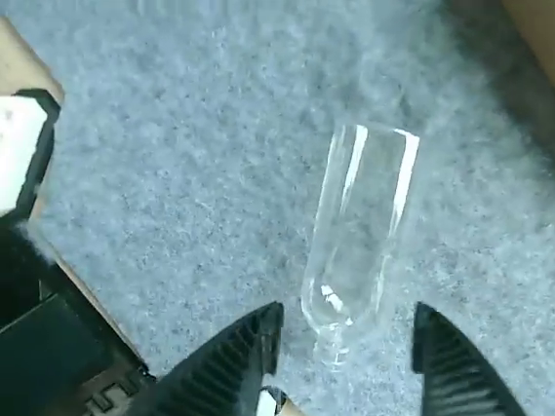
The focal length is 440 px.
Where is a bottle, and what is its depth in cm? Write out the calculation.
Pixel: (372, 158)
Endpoints: (337, 369), (374, 124)
Size in the image = sqrt((374 - 337)^2 + (369 - 124)^2) = 248 px
Real size: about 12.3 cm
Distance from the camera = focal length * real size / size in the image = 440 * 12.3 / 248 = 21.8 cm
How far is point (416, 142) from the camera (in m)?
0.199
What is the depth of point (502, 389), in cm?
9.2
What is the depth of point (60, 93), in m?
0.194
